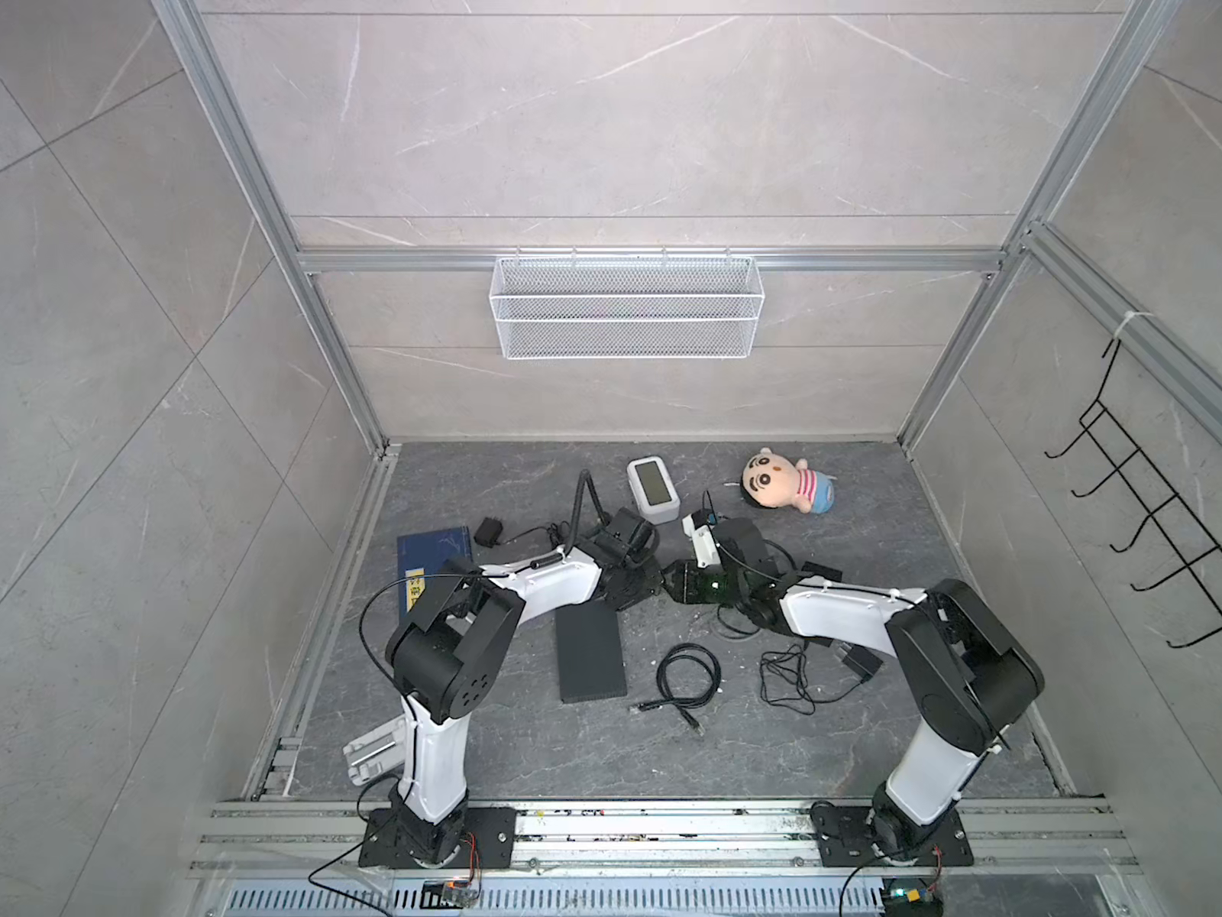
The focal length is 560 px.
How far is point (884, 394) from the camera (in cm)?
119.2
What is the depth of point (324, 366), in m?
1.072
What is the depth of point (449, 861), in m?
0.722
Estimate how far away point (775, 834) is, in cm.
76.3
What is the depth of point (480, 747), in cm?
82.9
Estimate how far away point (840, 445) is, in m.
1.240
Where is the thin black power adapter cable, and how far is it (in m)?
(783, 674), 0.897 m
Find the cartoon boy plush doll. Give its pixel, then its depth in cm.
(768, 479), 105.3 cm
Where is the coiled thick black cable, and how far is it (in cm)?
(681, 649), 92.1 cm
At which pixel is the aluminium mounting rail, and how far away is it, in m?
(591, 839), 0.760 m
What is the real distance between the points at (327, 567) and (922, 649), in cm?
102.6
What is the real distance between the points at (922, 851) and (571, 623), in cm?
56.9
